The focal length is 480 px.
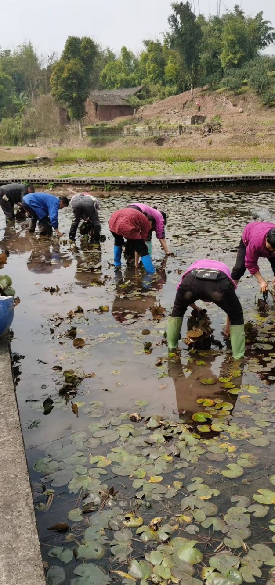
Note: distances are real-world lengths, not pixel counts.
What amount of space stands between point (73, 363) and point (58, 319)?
1.34m

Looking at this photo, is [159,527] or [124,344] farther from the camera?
[124,344]

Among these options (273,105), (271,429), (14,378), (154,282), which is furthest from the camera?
(273,105)

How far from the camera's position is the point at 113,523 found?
2735 mm

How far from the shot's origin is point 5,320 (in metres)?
4.36

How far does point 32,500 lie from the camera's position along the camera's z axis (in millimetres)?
2465

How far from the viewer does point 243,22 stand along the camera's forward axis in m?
59.3

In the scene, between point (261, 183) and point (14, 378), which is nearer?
point (14, 378)

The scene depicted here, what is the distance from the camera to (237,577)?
2.35 meters

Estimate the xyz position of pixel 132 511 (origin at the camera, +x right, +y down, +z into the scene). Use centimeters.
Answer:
(-3, 133, 284)

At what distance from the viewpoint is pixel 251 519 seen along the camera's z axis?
2779 millimetres

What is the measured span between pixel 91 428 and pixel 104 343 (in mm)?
1737

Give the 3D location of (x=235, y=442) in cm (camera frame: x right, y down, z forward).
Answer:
(74, 113, 353)

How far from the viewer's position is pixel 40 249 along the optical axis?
33.8 feet

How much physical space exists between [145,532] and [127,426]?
1103mm

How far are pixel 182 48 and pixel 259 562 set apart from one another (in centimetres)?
5839

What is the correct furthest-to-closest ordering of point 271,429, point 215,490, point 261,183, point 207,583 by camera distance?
point 261,183, point 271,429, point 215,490, point 207,583

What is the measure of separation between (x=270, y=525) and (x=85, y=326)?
143 inches

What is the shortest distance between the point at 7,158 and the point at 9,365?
2899 cm

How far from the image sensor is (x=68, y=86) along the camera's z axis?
1780 inches

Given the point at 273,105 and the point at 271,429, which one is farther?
the point at 273,105

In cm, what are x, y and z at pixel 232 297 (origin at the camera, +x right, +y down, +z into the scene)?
(88, 5, 439)

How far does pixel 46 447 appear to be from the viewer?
355cm
